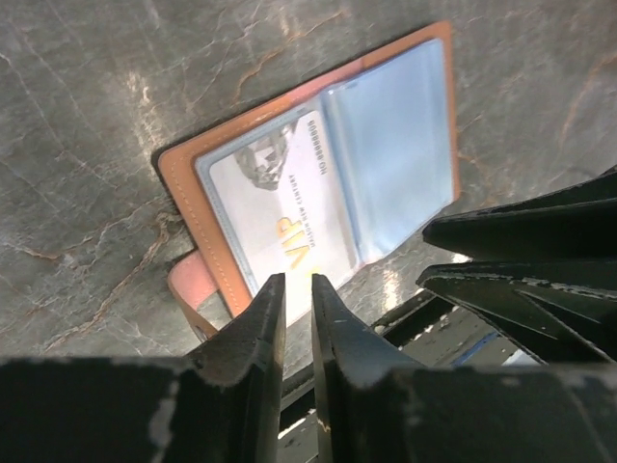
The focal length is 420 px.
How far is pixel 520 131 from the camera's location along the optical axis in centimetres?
29.6

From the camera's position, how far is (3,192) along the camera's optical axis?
0.122m

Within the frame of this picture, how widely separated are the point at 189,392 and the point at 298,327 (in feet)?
0.607

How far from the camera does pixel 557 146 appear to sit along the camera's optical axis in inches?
13.43

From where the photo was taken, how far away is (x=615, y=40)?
34.5 cm

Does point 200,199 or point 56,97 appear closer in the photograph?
point 56,97

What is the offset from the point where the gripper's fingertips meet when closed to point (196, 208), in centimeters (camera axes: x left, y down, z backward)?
(3.9, -2.8, -0.9)

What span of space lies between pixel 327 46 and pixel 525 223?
110mm

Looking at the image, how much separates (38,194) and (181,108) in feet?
0.177

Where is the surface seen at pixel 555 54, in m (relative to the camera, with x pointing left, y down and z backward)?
(-0.174, -0.125, -0.294)

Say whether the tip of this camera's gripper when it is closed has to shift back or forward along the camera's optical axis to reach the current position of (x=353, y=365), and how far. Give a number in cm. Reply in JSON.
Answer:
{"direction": "back", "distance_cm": 7.7}

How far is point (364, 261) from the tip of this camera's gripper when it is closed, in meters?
0.081

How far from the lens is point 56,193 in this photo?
5.15 inches

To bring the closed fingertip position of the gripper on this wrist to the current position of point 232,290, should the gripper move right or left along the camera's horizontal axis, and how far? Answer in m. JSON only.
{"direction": "left", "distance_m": 0.029}

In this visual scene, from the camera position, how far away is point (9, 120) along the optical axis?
0.387 ft

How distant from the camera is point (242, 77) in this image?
15.7cm

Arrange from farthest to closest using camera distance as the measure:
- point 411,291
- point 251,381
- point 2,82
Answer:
point 411,291 > point 2,82 > point 251,381

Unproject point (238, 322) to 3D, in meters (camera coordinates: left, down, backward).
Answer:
(0.017, 0.022, -0.099)

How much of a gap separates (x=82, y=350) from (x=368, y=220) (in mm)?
139

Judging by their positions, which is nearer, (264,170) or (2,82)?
(2,82)

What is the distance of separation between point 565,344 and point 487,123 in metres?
0.149

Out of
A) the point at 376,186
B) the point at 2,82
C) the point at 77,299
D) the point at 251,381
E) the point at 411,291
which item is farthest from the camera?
the point at 411,291

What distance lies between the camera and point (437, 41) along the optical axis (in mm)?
212

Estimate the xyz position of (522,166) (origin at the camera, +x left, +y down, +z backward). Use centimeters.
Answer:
(-16.0, -4.9, -31.3)

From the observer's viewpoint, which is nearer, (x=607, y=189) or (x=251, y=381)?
(x=251, y=381)

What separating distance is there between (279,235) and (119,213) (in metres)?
0.066

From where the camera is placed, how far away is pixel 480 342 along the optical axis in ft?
1.182
